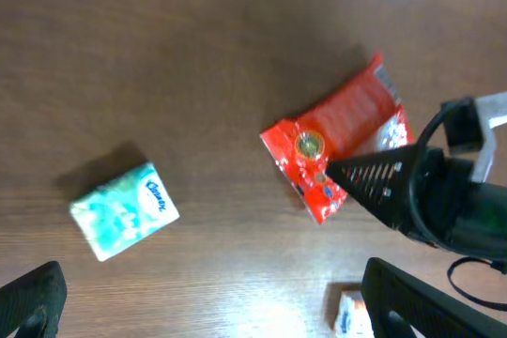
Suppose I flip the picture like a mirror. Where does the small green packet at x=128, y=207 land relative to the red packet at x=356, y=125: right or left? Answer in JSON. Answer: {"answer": "right"}
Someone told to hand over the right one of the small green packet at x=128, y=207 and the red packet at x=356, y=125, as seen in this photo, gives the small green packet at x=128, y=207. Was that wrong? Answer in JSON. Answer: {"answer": "yes"}
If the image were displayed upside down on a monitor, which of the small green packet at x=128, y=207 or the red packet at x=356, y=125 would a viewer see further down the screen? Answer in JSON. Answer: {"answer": "the red packet"}
